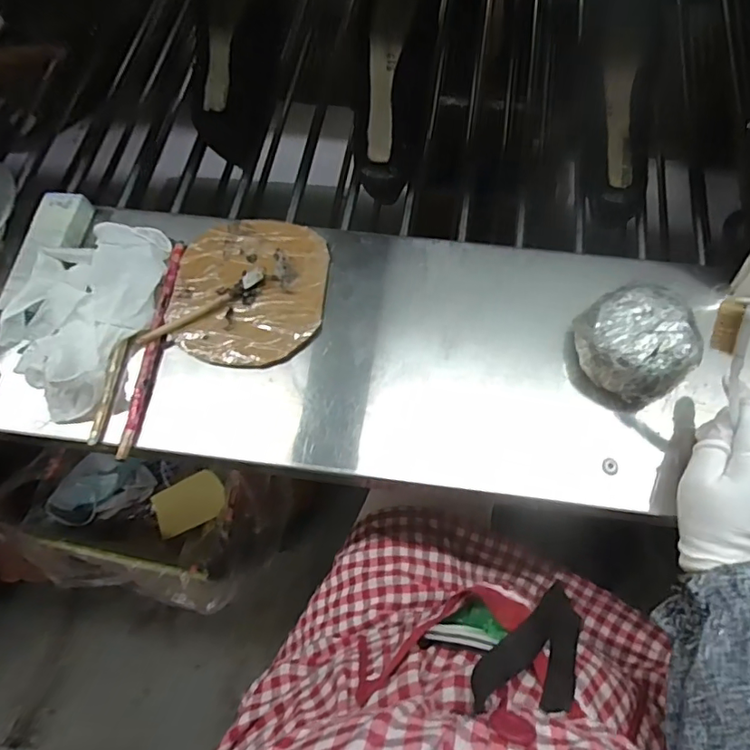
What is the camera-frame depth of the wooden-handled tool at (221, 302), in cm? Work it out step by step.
Edge pixels: (137, 345), (265, 272)
Physical size parallel to the image plane ≈ 13.6 cm
Size in pixels = √((265 - 137)² + (345 - 272)²) = 147 px
Focal length ≈ 530 px
Depth = focal length · physical size / size in pixels = 530 · 13.6 / 147 = 49.0 cm
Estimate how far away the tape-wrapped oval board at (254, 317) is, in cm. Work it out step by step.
Edge pixels: (171, 297), (326, 297)
Physical size parallel to the image plane ≈ 14.8 cm
Size in pixels = 326 - 171 = 155 px
Depth = focal length · physical size / size in pixels = 530 · 14.8 / 155 = 50.6 cm
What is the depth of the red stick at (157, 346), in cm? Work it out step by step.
Edge pixels: (182, 244), (124, 459)
Physical size parallel to the image plane ≈ 20.4 cm
Size in pixels = √((182 - 124)² + (459 - 244)²) = 223 px
Depth = focal length · physical size / size in pixels = 530 · 20.4 / 223 = 48.5 cm
